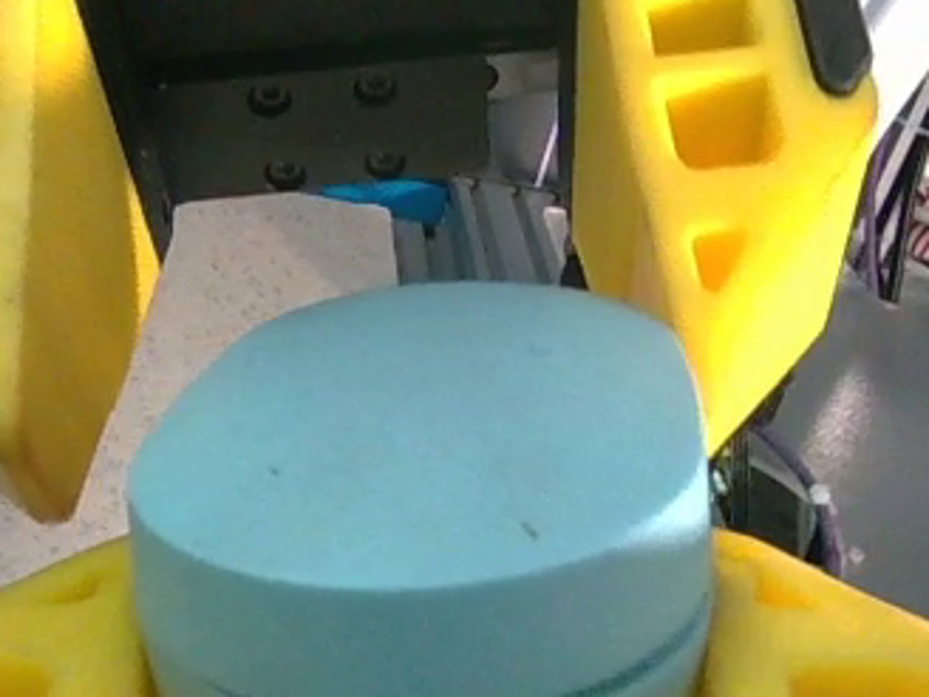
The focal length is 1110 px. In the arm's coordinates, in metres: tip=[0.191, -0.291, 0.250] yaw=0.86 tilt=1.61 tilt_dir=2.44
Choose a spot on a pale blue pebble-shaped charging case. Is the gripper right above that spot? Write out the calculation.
Pale blue pebble-shaped charging case: at (414, 491)
Going straight down, the gripper lands at: (428, 610)
Gap right in the picture: about -0.007 m
Gap up in the picture: about -0.018 m (as if seen from straight overhead; perspective puts the point's pixel above the landing spot)
Picture right, in the arm's axes = (cos(yaw), sin(yaw)) = (cos(0.86), sin(0.86)) = (0.652, 0.758)
Picture up, in the arm's axes = (-sin(yaw), cos(yaw)) = (-0.758, 0.652)
Move = gap right * picture right + gap up * picture up = -0.007 * (0.652, 0.758) + (-0.018) * (-0.758, 0.652) = (0.009, -0.017) m
Target = tip + move = (0.191, -0.291) + (0.009, -0.017) = (0.200, -0.308) m
Length of the move = sqrt(0.009^2 + (-0.017)^2) = 0.019 m
Lined up (within 0.02 m)? 0.019 < 0.02, so yes
